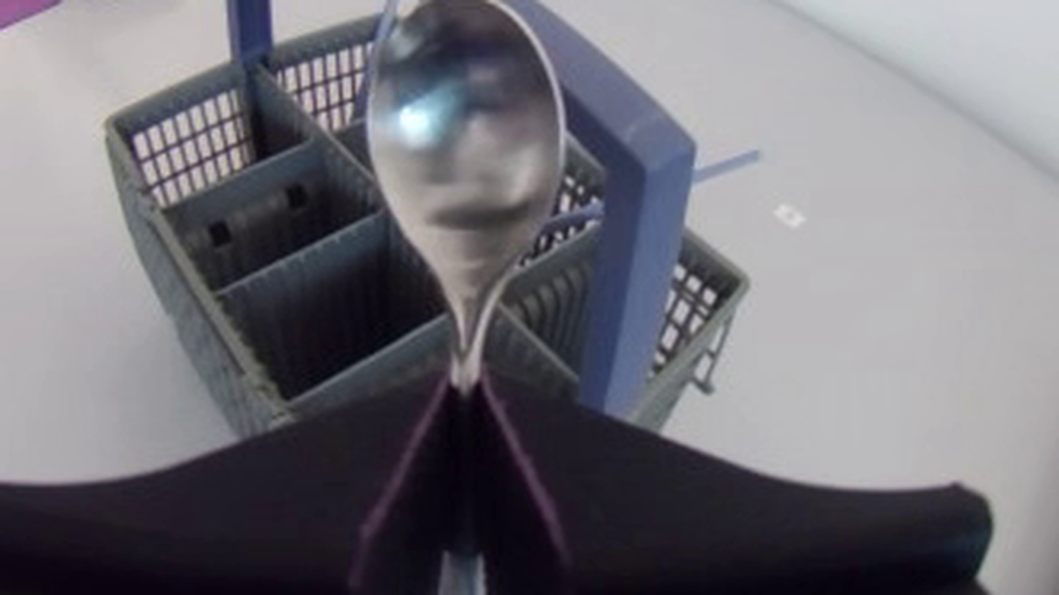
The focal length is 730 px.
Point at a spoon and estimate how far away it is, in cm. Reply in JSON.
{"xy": [462, 100], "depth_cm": 8.9}
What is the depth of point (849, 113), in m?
0.520
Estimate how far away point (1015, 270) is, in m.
0.401
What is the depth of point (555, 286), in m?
0.275
